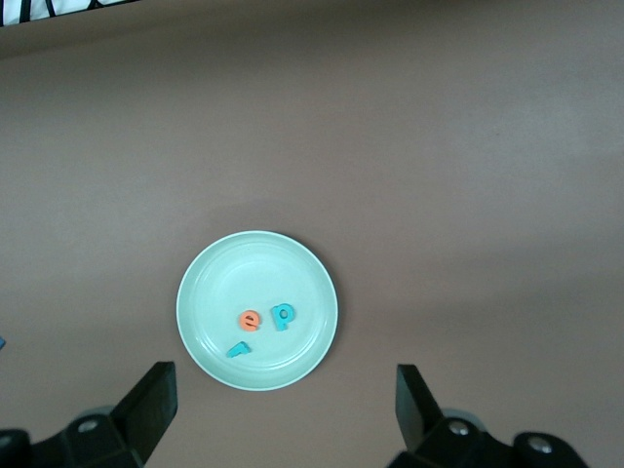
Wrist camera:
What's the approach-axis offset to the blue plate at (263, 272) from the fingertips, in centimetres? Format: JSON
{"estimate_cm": 31.5}
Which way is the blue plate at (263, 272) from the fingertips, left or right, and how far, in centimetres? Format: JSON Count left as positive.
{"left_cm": 5.0}
